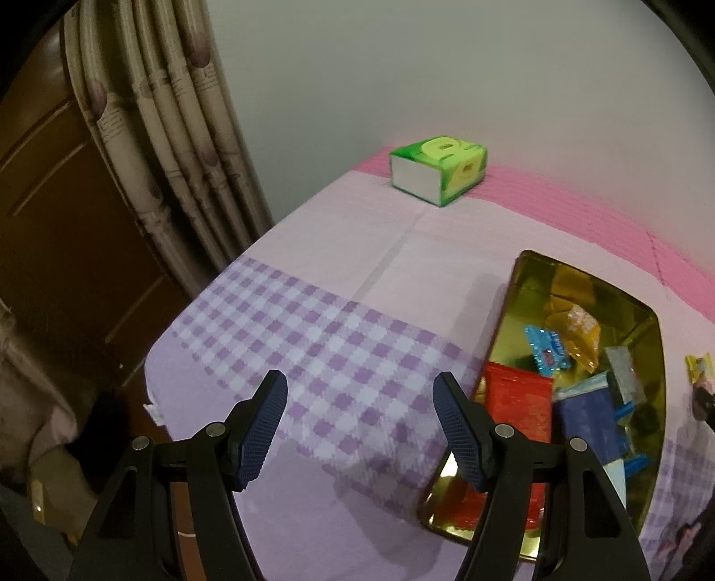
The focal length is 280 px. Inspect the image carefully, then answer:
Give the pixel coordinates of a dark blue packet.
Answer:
(586, 420)

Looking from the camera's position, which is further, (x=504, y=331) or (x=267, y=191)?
(x=267, y=191)

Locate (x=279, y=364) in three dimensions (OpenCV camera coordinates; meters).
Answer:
(-0.069, 0.055, 0.232)

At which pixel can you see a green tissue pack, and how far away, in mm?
(440, 170), 315 mm

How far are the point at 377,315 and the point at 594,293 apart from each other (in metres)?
0.221

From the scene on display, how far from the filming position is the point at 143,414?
767 mm

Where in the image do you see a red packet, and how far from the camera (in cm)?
(519, 402), 15.0 cm

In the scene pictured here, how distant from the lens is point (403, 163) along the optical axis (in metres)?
0.355

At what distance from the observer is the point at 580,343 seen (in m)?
0.177

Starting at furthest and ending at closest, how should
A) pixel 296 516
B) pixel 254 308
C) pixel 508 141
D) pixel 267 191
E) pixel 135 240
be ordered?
pixel 267 191
pixel 135 240
pixel 508 141
pixel 254 308
pixel 296 516

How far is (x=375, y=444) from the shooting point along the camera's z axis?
0.582 ft

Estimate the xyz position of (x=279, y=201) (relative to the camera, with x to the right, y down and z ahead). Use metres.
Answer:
(-0.278, -0.355, 0.899)

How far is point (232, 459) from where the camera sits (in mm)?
63

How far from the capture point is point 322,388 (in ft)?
0.697

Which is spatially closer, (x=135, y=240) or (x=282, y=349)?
(x=282, y=349)

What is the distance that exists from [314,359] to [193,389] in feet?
0.417

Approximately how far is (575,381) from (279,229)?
392mm

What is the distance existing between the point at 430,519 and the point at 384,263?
0.242 m

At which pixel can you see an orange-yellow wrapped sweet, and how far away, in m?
(579, 333), 0.177 m

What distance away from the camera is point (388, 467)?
0.543ft

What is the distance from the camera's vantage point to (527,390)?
0.155m

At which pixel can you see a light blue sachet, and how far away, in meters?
(548, 351), 0.174 meters
